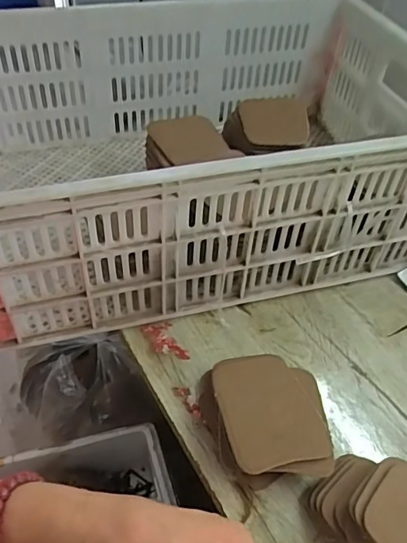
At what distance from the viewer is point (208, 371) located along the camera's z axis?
510mm

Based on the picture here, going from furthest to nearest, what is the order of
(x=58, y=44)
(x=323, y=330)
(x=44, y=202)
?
(x=58, y=44) > (x=323, y=330) > (x=44, y=202)

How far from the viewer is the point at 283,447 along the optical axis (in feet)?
1.341

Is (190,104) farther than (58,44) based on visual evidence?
Yes

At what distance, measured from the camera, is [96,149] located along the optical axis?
33.66 inches

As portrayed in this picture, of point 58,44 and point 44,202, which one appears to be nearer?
point 44,202

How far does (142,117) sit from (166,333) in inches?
17.74

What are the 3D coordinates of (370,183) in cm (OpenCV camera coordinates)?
(17.5, -8.7, 54.9)

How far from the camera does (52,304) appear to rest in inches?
19.84

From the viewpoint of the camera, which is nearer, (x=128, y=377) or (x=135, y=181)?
(x=135, y=181)

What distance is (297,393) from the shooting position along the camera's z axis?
18.15 inches

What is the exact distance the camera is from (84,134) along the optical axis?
2.841 feet

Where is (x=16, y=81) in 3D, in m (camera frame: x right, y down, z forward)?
(-0.269, -0.264, 0.760)

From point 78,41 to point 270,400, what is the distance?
571 millimetres

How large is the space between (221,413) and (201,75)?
60.5 cm

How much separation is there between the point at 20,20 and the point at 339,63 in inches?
19.13

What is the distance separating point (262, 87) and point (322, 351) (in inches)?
20.98

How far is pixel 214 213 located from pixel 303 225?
0.110 meters

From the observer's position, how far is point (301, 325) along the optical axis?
586 millimetres

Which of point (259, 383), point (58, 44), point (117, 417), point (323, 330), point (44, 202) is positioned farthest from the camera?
point (117, 417)

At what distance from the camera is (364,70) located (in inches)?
32.34

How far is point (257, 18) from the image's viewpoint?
831mm

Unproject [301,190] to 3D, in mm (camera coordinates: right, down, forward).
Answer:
(97, -76, 521)
